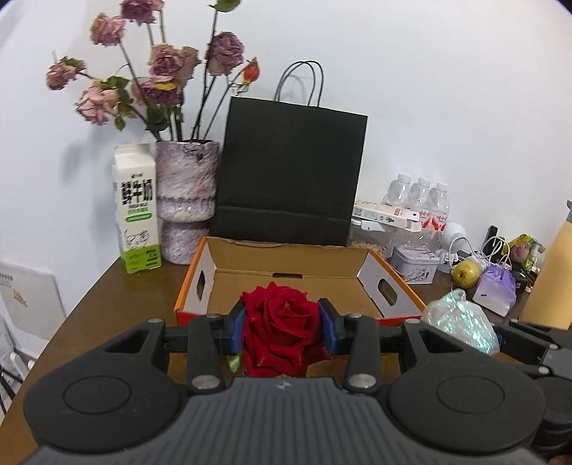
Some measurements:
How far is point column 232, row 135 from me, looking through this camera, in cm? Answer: 43.7 cm
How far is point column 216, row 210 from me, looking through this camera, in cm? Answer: 48.0 cm
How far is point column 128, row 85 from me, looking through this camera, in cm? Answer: 37.4 cm
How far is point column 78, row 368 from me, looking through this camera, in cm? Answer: 5.0 cm
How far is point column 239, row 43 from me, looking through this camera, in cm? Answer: 32.0 cm
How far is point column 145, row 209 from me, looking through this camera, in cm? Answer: 43.0 cm
